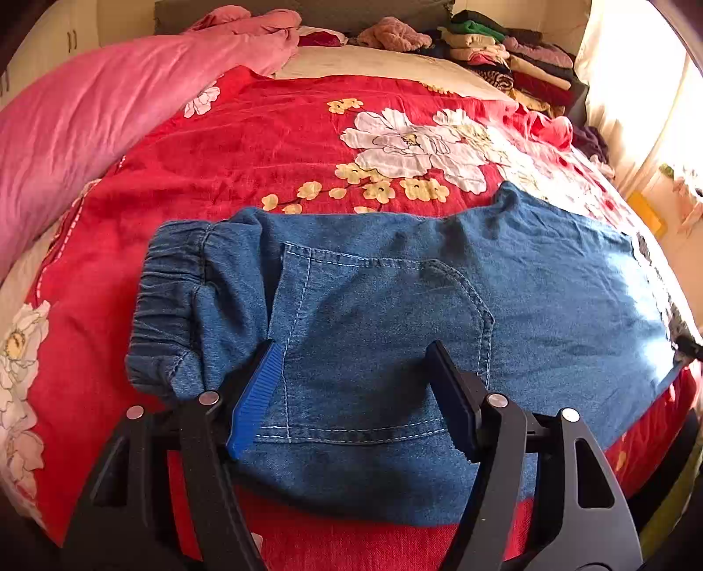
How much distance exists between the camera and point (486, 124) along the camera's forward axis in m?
0.36

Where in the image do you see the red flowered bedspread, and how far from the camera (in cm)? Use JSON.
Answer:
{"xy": [264, 145], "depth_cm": 23.2}

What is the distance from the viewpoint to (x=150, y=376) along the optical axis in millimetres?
74

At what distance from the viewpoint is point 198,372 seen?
8.0 cm

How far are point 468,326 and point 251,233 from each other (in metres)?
0.12

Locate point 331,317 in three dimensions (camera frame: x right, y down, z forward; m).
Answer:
(-0.009, 0.016, 0.121)

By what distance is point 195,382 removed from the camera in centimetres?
7.8

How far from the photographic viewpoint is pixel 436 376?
100mm

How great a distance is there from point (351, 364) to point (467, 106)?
442mm

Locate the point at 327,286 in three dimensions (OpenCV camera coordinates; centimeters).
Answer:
(-1.1, 0.3, 12.6)

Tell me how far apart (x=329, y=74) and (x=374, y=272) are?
0.69 meters

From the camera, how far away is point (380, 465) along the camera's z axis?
3.39 inches

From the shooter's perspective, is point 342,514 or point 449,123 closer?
point 342,514

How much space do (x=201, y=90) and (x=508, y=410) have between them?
553 mm

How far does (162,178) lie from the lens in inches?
7.84

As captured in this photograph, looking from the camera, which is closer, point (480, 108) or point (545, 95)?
point (480, 108)

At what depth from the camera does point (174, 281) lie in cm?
9.3

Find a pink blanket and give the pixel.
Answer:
[79, 132]

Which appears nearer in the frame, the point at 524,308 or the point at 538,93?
the point at 524,308
